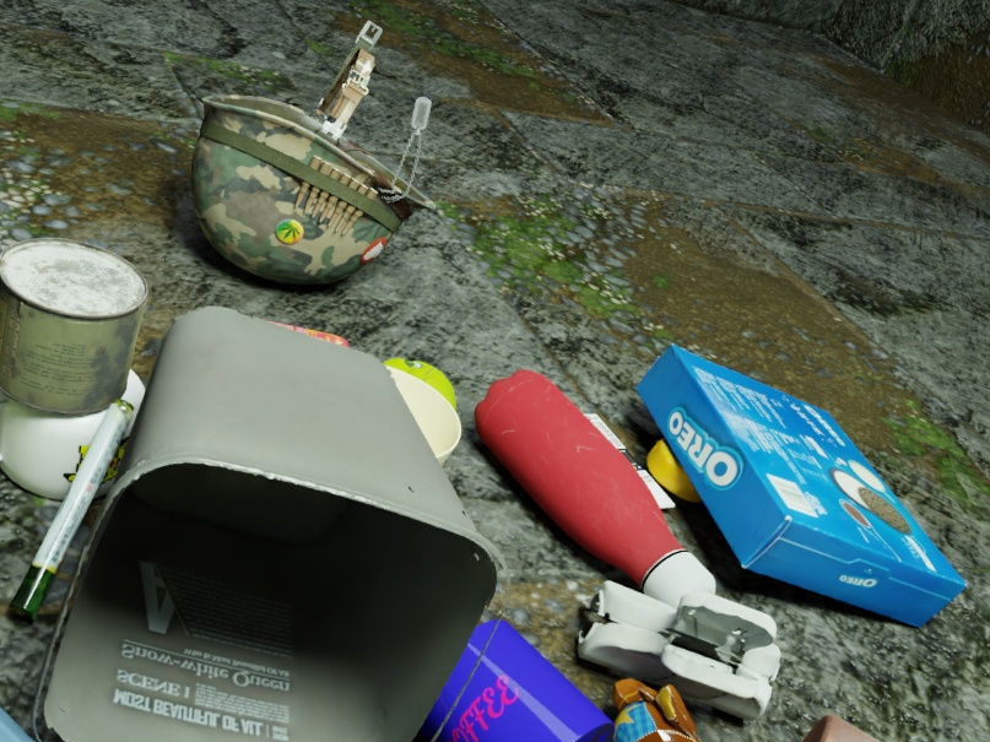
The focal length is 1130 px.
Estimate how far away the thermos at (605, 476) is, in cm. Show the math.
Edge pixels: (497, 379), (704, 592)
Physical span across the line of sight ≈ 22.3 cm
Span in the image = √((704 − 497)² + (592 − 379)²) = 297 px
Distance from the camera = focal length × physical span ÷ span in the image = 1130 × 22.3 ÷ 297 = 84.8 cm
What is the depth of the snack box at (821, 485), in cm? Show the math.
Edge pixels: (675, 345), (903, 623)
Physical span across the line of sight ≈ 29.6 cm
Span in the image = √((903 − 675)² + (623 − 345)²) = 360 px
Distance from the camera = focal length × physical span ÷ span in the image = 1130 × 29.6 ÷ 360 = 92.9 cm
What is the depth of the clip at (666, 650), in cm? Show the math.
Edge pixels: (590, 607), (777, 675)
Physical span across the line of sight ≈ 12.6 cm
Span in the image = √((777 − 590)² + (675 − 607)²) = 199 px
Distance from the camera = focal length × physical span ÷ span in the image = 1130 × 12.6 ÷ 199 = 71.5 cm
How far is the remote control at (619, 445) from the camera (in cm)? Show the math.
Edge pixels: (591, 413), (671, 509)
Physical span across the line of sight ≈ 10.6 cm
Span in the image = √((671 − 591)² + (509 − 413)²) = 125 px
Distance from the camera = focal length × physical span ÷ span in the image = 1130 × 10.6 ÷ 125 = 95.8 cm
